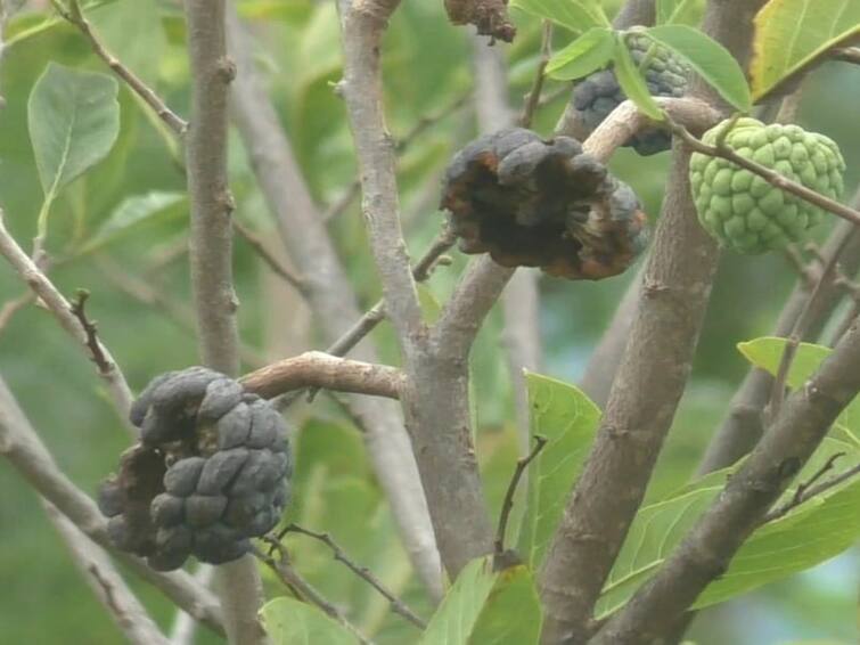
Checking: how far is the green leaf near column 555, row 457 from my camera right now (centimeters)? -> 123.6 cm
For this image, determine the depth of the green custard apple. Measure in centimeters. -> 109.8 cm
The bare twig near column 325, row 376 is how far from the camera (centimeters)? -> 115.1 cm
